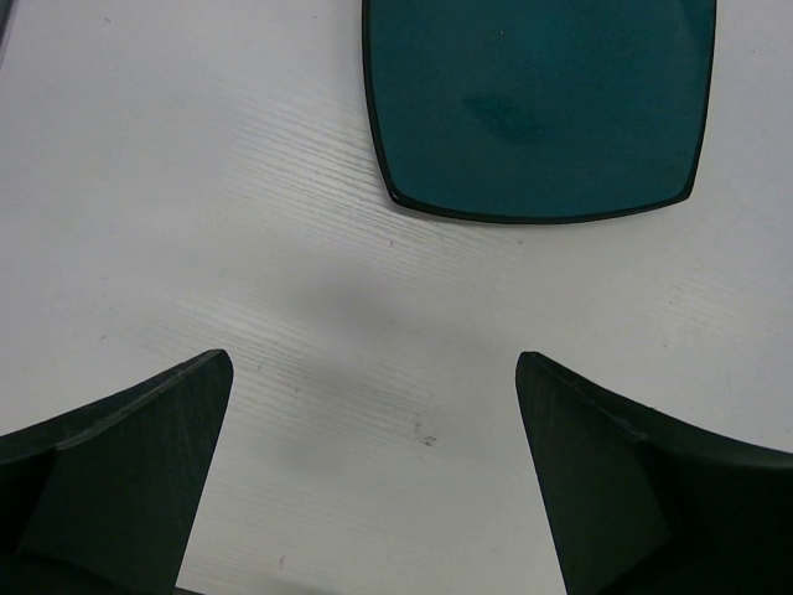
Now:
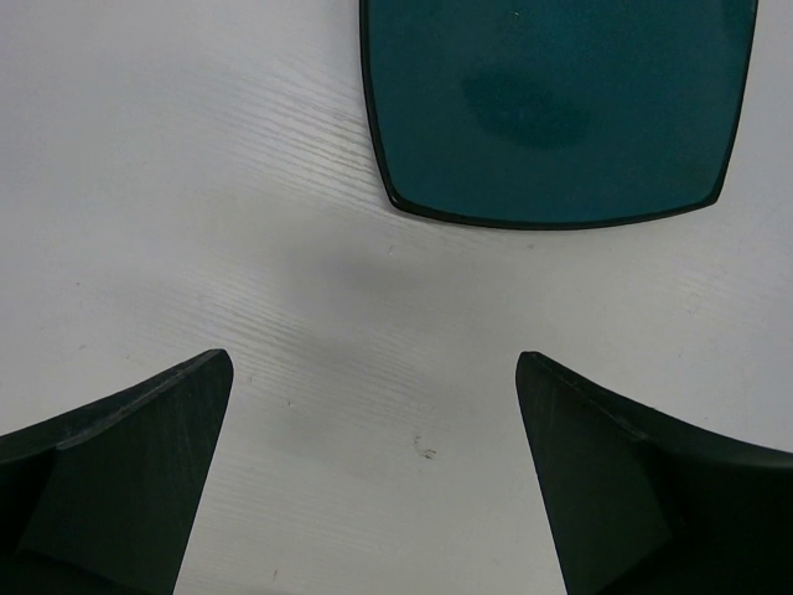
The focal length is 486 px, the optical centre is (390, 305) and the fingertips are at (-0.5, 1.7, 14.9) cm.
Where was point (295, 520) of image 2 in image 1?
[301, 507]
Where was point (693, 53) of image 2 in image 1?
[661, 65]
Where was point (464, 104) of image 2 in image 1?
[456, 111]
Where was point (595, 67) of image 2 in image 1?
[573, 78]
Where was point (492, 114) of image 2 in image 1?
[482, 120]
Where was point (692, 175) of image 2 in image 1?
[666, 172]
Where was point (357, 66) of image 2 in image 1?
[360, 79]
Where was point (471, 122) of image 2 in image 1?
[463, 127]
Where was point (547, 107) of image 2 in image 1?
[531, 114]
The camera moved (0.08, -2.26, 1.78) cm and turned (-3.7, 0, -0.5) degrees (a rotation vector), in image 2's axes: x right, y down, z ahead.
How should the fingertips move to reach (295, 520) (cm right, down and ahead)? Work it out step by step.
Same point in image 1: (301, 507)
Lens distortion: small
With the camera's turn undone = (301, 507) rotated by (3.7, 0, 0.5) degrees = (302, 470)
Parallax in y = 470 - 520 = -50 px
Pixels from centre = 470 - 305 = 165 px
Depth = (focal length × move down - pixels from centre × move ahead) / parallax = (486 × (-2.26) - 165 × 1.78) / (-50) = (-1098.36 - 293.7) / (-50) = -1392.06 / (-50) = 27.8 cm
Right of the camera = (x - centre x) × depth / focal length = (295 - 390) × 27.8 / 486 = -5.4 cm
Down from the camera = (y - centre y) × depth / focal length = (520 - 305) × 27.8 / 486 = 12.3 cm
From the fingertips = (right, down, depth) - fingertips = (-5.4, 12.3, 27.8) - (-0.5, 1.7, 14.9) = (-4.9, 10.6, 12.9) cm
Between the fingers? no
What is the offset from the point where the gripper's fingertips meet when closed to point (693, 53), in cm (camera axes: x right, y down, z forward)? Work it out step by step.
Same point in image 1: (661, 65)
Lens distortion: small
With the camera's turn undone = (661, 65) rotated by (3.7, 0, 0.5) degrees = (673, 27)
Parallax in y = 27 - 53 = -26 px
Pixels from centre = 27 - 305 = -278 px
Depth = (focal length × move down - pixels from centre × move ahead) / parallax = (486 × (-2.26) - (-278) × 1.78) / (-26) = (-1098.36 - (-494.84)) / (-26) = -603.52 / (-26) = 23.2 cm
Right of the camera ≈ 14.6 cm
Down from the camera ≈ -12.1 cm
From the fingertips = (right, down, depth) - fingertips = (14.6, -12.1, 23.2) - (-0.5, 1.7, 14.9) = (15.1, -13.8, 8.3) cm
Between the fingers? no
